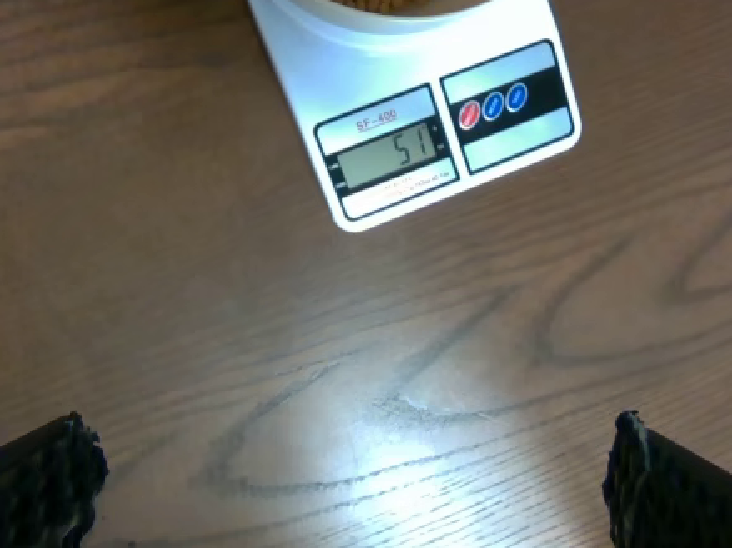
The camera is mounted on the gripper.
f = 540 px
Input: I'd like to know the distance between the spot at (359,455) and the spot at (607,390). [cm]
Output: 16.0cm
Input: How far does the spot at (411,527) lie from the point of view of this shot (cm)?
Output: 33.3cm
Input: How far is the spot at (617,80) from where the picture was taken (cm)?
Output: 32.1cm
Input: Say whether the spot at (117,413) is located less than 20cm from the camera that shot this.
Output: no
